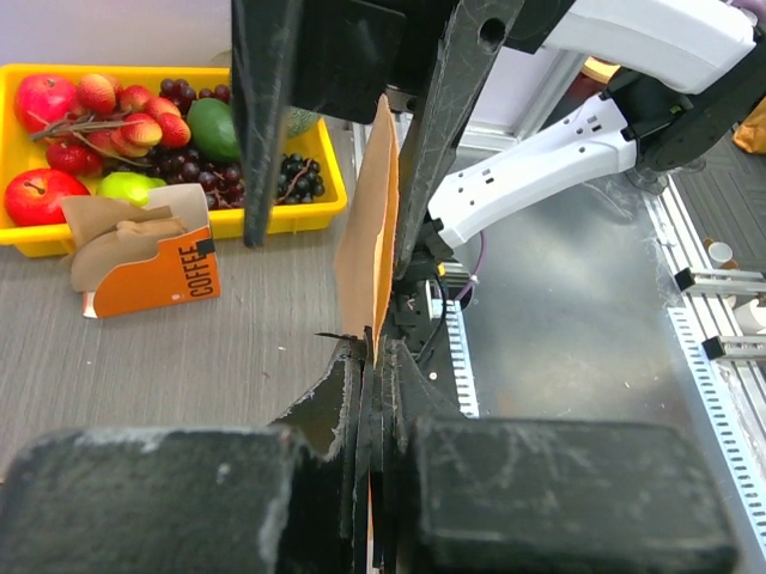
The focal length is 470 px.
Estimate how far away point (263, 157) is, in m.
0.141
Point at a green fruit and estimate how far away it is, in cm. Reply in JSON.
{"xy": [208, 118], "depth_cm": 54.2}
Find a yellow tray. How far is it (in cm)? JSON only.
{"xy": [19, 154], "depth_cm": 53.8}
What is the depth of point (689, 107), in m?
0.374
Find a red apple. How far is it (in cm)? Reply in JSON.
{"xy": [36, 191], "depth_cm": 47.5}
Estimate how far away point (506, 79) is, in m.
0.725
